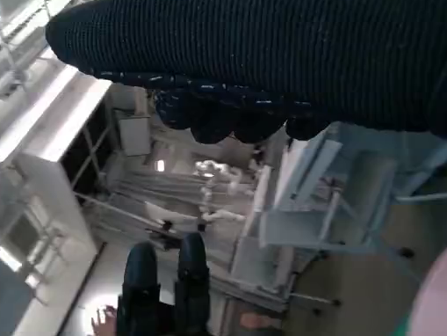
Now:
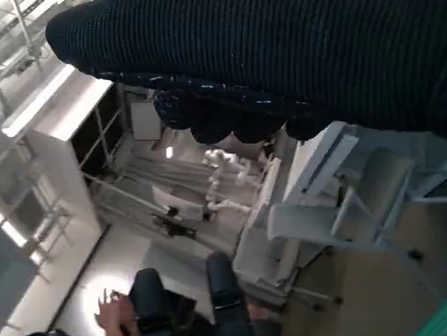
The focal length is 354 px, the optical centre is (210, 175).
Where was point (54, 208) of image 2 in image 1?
[48, 229]
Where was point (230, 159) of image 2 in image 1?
[221, 169]
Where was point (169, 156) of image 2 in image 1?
[160, 169]
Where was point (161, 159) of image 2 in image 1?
[153, 173]
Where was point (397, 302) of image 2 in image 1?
[393, 300]
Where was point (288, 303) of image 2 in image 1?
[288, 309]
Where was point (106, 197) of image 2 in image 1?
[100, 215]
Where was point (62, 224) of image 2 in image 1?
[57, 245]
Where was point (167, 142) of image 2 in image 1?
[158, 156]
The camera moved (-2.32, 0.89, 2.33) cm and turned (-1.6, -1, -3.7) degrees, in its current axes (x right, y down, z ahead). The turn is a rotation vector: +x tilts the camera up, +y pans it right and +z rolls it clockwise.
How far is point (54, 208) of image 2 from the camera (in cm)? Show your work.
Same point in image 1: (48, 229)
Lens distortion: small
Without the rotation = (48, 229) rotated by (1.6, 1, 3.7) degrees = (53, 208)
Shift in x = 53 - 54 = -1 px, too small to triangulate
Depth ≈ 426.7 cm
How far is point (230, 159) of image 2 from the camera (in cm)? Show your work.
Same point in image 1: (221, 169)
Lens distortion: small
Without the rotation = (221, 169) rotated by (1.6, 1, 3.7) degrees = (228, 160)
Shift in x = 228 - 230 = -2 px, too small to triangulate
Depth ≈ 407.7 cm
